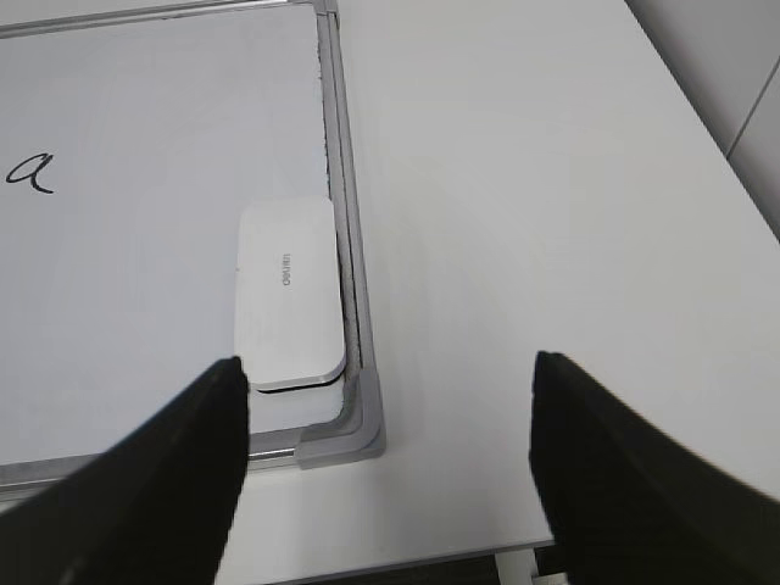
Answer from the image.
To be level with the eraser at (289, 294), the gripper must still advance 23 cm.
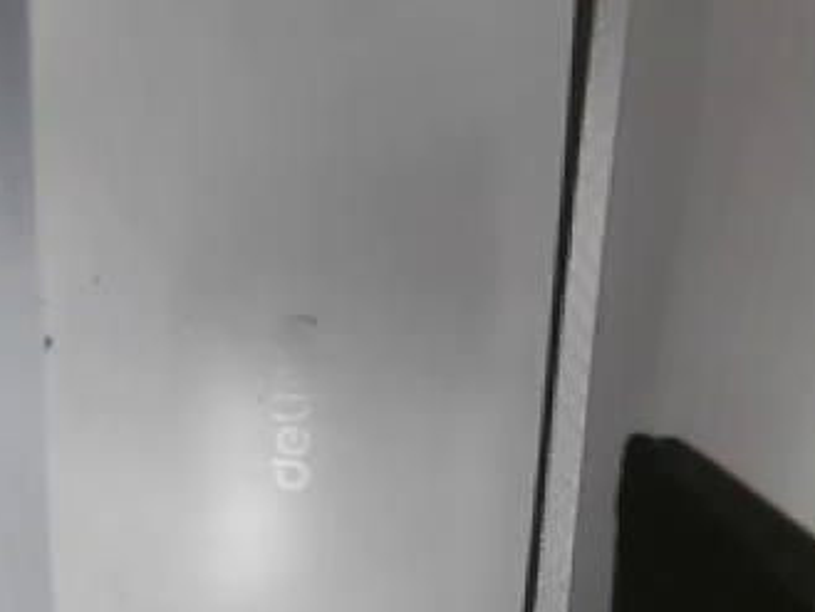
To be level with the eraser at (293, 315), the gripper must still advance 4 cm.
